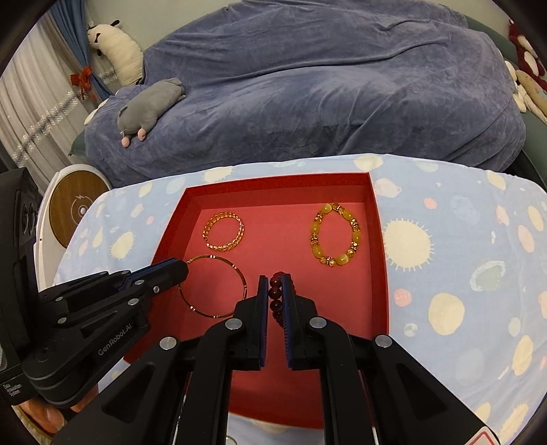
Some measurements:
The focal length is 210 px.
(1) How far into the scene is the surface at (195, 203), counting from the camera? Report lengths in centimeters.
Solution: ~29.5 centimeters
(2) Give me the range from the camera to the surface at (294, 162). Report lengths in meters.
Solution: ~0.325 meters
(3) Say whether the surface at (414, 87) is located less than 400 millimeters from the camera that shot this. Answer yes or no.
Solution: no
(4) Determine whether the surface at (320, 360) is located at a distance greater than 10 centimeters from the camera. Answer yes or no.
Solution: no
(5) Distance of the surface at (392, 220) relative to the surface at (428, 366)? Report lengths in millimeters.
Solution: ~169 millimeters
